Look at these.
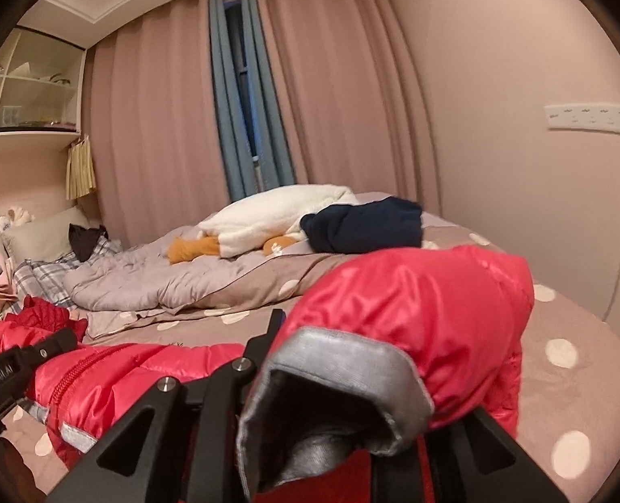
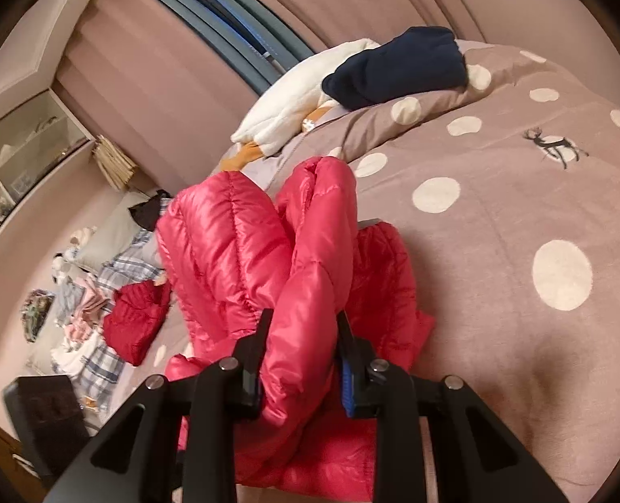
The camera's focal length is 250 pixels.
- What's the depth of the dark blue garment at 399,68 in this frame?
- 35.5cm
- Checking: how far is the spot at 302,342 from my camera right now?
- 7.9cm
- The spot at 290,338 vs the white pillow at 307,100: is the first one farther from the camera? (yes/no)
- no
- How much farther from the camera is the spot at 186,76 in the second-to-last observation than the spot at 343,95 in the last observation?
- 61.3cm
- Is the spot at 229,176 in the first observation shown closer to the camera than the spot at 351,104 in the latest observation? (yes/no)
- no
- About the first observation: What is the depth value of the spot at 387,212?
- 61.8cm
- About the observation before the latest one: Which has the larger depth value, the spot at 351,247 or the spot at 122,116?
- the spot at 122,116
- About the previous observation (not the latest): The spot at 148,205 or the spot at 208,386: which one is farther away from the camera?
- the spot at 148,205
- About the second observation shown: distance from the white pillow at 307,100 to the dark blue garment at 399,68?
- 28.4cm
